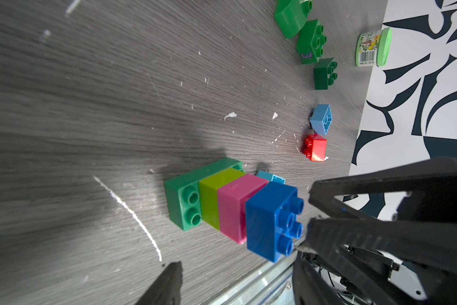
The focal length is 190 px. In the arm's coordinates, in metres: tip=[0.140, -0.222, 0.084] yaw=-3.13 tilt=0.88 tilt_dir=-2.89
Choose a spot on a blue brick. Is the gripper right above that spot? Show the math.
Blue brick: pixel (275, 206)
Going straight down, the gripper lands at: (161, 220)
Gap right in the image ~ 0.023 m
Gap up in the image ~ 0.028 m
Image right, in the arm's axes = (cos(yaw), sin(yaw)) = (cos(-3.13), sin(-3.13)) = (-1.000, -0.012)
Image up, in the arm's axes = (-sin(yaw), cos(yaw)) = (0.012, -1.000)
Move = gap right * image right + gap up * image up = 0.023 * (-1.000, -0.012) + 0.028 * (0.012, -1.000) = (-0.023, -0.028) m
New position = tip + move = (0.140, -0.222) + (-0.023, -0.028) = (0.117, -0.250) m
Distance to move = sqrt((-0.023)**2 + (-0.028)**2) = 0.036 m
Lined up (within 0.02 m)? 0.036 >= 0.02, so no
